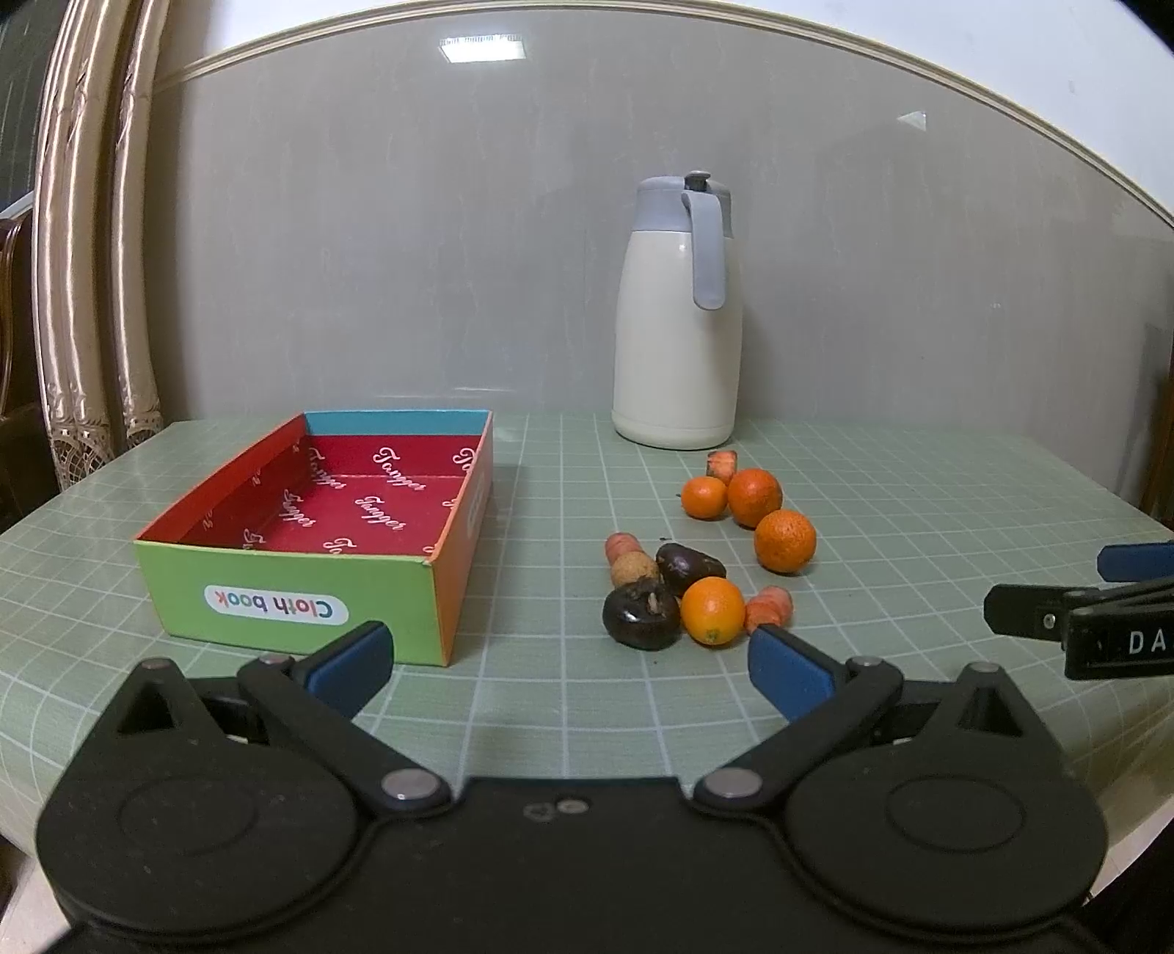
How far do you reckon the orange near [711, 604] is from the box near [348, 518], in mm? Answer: 256mm
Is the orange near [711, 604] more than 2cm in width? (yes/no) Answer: yes
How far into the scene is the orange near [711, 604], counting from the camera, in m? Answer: Depth: 0.249m.
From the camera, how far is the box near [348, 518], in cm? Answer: About 36.7cm.
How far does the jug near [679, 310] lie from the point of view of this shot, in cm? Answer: The depth is 46.7cm.
